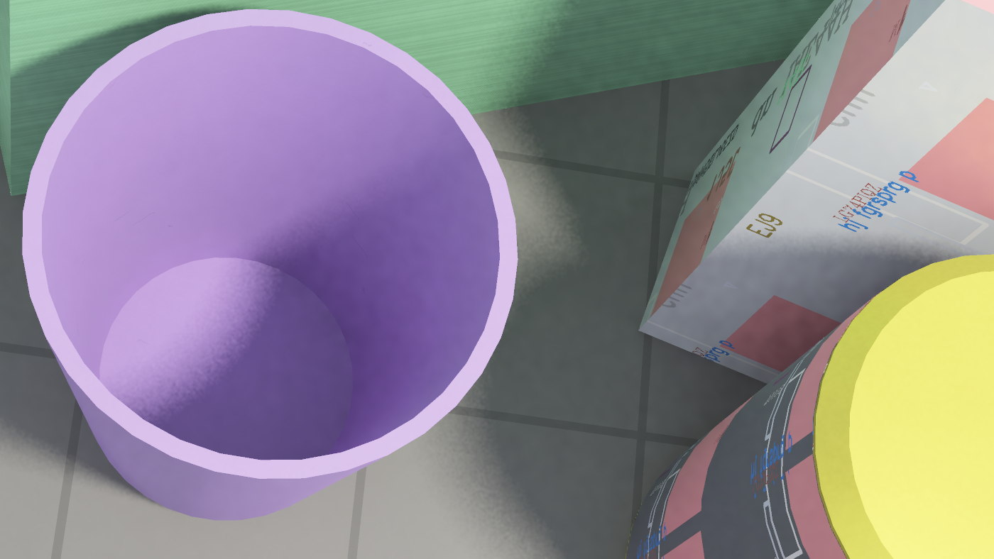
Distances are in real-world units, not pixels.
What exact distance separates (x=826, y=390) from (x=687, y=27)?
0.441 feet

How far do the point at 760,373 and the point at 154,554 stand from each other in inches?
5.10

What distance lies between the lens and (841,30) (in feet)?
1.241

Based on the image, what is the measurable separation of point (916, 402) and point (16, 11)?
158mm

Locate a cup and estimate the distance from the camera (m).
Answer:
(265, 257), 0.447 m

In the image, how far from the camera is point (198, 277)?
44.6 cm

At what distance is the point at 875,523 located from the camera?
13.08 inches

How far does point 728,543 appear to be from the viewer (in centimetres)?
38.0

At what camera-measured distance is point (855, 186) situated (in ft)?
1.220

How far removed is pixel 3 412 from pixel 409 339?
84 millimetres

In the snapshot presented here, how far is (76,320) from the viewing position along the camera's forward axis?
39.7 centimetres

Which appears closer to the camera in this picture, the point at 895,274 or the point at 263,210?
the point at 895,274

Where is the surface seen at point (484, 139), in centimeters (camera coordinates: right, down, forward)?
(-0.2, -2.3, 37.2)

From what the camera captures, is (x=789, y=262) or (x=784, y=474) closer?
(x=784, y=474)

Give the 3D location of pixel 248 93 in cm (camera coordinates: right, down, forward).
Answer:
(-4.3, -3.2, 39.0)

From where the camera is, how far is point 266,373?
0.443m

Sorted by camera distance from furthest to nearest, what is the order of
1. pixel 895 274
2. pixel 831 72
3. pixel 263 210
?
pixel 263 210 > pixel 895 274 > pixel 831 72

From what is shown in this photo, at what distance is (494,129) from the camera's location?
47.3 cm
